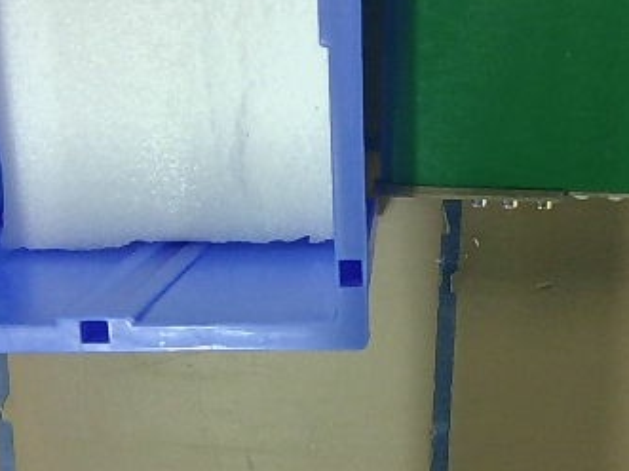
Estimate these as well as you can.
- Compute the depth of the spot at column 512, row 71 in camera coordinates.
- 36.1 cm
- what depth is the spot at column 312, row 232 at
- 42.5 cm
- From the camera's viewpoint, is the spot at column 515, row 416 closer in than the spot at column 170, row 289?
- no
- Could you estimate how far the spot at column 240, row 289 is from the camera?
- 36.8 cm
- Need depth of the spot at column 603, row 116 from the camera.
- 36.0 cm
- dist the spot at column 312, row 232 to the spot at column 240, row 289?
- 6.9 cm
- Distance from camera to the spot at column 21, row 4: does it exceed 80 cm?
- no
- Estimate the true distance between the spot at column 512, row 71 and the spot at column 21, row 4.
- 22.0 cm
